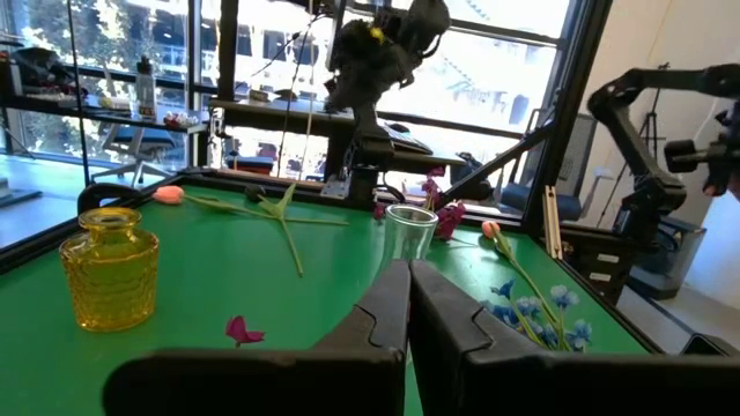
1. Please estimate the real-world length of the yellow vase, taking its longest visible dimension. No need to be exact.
4 in
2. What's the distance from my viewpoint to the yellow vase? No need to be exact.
12 in
